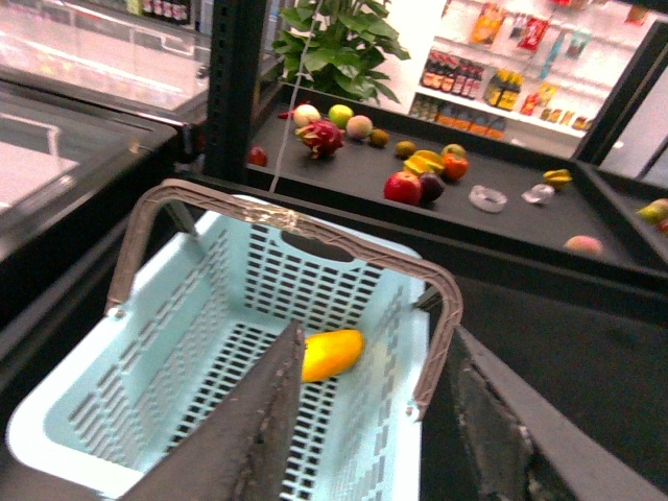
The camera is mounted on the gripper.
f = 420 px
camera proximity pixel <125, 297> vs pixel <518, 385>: pixel <518, 385>
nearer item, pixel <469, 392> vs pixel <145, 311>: pixel <469, 392>
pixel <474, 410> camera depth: 0.070 m
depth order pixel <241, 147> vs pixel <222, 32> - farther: pixel <241, 147>
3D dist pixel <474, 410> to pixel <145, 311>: 0.379 m
